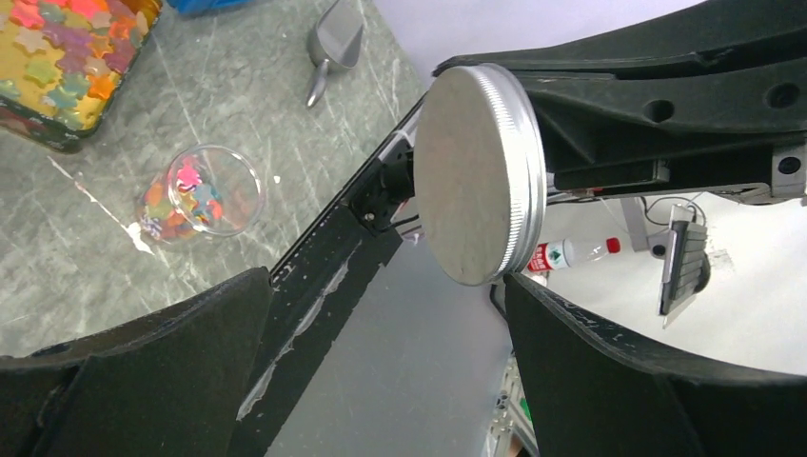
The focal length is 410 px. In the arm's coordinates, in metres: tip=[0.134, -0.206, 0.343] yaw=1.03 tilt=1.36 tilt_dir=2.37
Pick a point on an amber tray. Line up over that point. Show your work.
Amber tray: at (67, 58)
Where the gripper would land: (120, 340)
Offset right in the image ≈ -0.101 m
Offset up in the image ≈ 0.238 m
Image right, in the arm's axes = (cos(yaw), sin(yaw)) = (cos(1.03), sin(1.03)) = (0.515, 0.857)
Image up, in the arm's axes = (-sin(yaw), cos(yaw)) = (-0.857, 0.515)
Move = offset right * image right + offset up * image up = -0.101 * (0.515, 0.857) + 0.238 * (-0.857, 0.515) = (-0.256, 0.036) m
New position = tip + move = (0.134, -0.206) + (-0.256, 0.036) = (-0.122, -0.170) m
Distance to move = sqrt((-0.256)^2 + 0.036^2) = 0.259 m
Lined up before moving (within 0.02 m)? 0.259 >= 0.02, so no
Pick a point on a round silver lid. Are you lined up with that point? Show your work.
Round silver lid: at (480, 171)
Where the gripper would land: (120, 340)
Offset right in the image ≈ 0.002 m
Offset up in the image ≈ 0.030 m
Image right, in the arm's axes = (cos(yaw), sin(yaw)) = (cos(1.03), sin(1.03)) = (0.515, 0.857)
Image up, in the arm's axes = (-sin(yaw), cos(yaw)) = (-0.857, 0.515)
Move = offset right * image right + offset up * image up = 0.002 * (0.515, 0.857) + 0.030 * (-0.857, 0.515) = (-0.025, 0.017) m
New position = tip + move = (0.134, -0.206) + (-0.025, 0.017) = (0.109, -0.189) m
Distance to move = sqrt((-0.025)^2 + 0.017^2) = 0.030 m
Lined up (within 0.02 m)? 0.030 >= 0.02, so no
